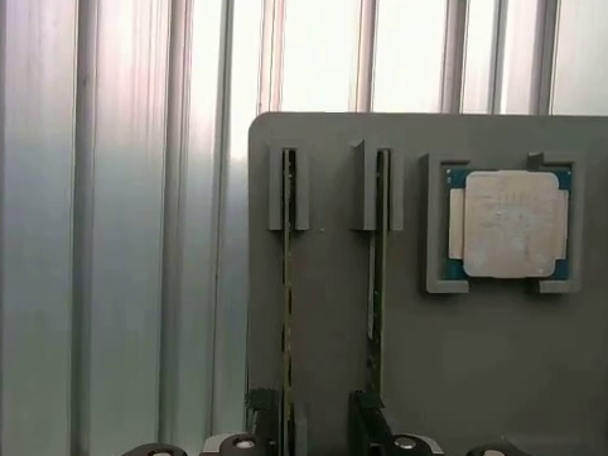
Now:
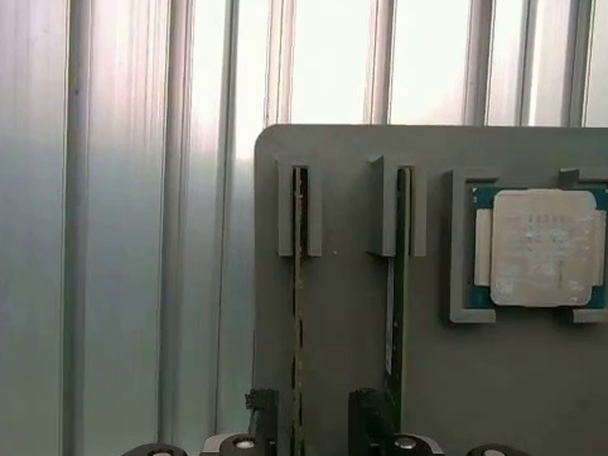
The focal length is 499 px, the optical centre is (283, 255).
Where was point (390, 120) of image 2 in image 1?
[372, 109]
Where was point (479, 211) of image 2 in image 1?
[453, 191]
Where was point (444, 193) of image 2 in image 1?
[421, 175]
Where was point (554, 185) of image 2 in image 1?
[522, 167]
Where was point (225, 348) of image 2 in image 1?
[222, 319]
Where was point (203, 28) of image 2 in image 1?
[201, 25]
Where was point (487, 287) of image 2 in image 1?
[460, 260]
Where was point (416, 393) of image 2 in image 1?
[397, 359]
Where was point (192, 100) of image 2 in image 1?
[191, 92]
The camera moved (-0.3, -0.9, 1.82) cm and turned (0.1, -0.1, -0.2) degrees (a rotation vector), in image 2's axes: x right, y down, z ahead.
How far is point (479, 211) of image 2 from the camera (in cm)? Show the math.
Match in image 1: (453, 191)
Lens distortion: small
Without the rotation = (453, 191) rotated by (-0.1, 0.1, 0.2) degrees = (454, 192)
Shift in x = 454 - 479 = -25 px
Pixels from centre = 454 - 283 = 171 px
Depth = (focal length * move right - pixels from centre * move ahead) / shift = (499 * (-0.3) - 171 * 1.82) / (-25) = (-149.7 - 311.22) / (-25) = -460.92 / (-25) = 18.4 cm
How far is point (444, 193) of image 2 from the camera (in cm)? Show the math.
Match in image 1: (421, 175)
Lens distortion: small
Without the rotation = (421, 175) rotated by (-0.1, 0.1, 0.2) degrees = (422, 176)
Shift in x = 422 - 444 = -22 px
Pixels from centre = 422 - 283 = 139 px
Depth = (focal length * move right - pixels from centre * move ahead) / shift = (499 * (-0.3) - 139 * 1.82) / (-22) = (-149.7 - 252.98) / (-22) = -402.68 / (-22) = 18.3 cm
